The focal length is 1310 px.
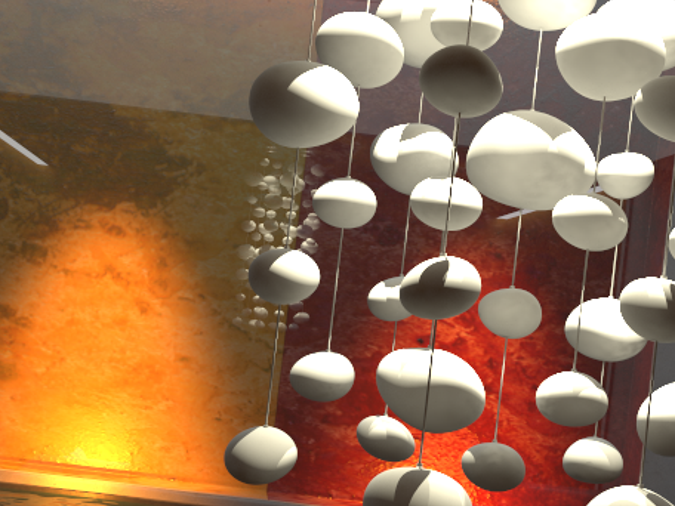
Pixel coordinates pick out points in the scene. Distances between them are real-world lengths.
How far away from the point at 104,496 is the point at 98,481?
0.24 feet

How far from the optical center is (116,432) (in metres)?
5.92

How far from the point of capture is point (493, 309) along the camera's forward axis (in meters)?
1.59

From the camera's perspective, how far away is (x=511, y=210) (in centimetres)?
611

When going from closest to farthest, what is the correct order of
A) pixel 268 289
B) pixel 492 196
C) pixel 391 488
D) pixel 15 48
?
pixel 391 488 < pixel 268 289 < pixel 492 196 < pixel 15 48

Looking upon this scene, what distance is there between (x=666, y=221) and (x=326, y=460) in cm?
192

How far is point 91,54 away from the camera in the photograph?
5982mm

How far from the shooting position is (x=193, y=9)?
237 inches

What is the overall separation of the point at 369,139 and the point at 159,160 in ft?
3.18

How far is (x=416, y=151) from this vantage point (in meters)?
1.73

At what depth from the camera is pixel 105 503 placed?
19.4 ft

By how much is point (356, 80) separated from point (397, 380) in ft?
1.28

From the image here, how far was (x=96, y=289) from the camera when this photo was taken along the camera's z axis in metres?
5.94

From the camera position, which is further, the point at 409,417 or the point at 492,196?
the point at 492,196

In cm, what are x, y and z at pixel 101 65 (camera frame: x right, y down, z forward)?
(-108, -86, 598)

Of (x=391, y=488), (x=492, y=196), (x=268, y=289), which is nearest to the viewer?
(x=391, y=488)

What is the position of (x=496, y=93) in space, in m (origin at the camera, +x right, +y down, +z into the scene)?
(0.15, -0.15, 1.24)

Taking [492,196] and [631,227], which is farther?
[631,227]

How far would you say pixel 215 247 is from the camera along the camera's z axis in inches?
236

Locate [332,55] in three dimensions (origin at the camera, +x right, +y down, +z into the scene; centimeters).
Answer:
(-1, -24, 158)

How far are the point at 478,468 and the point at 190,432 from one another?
177 inches

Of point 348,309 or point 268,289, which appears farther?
point 348,309

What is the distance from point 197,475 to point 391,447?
4.33 metres
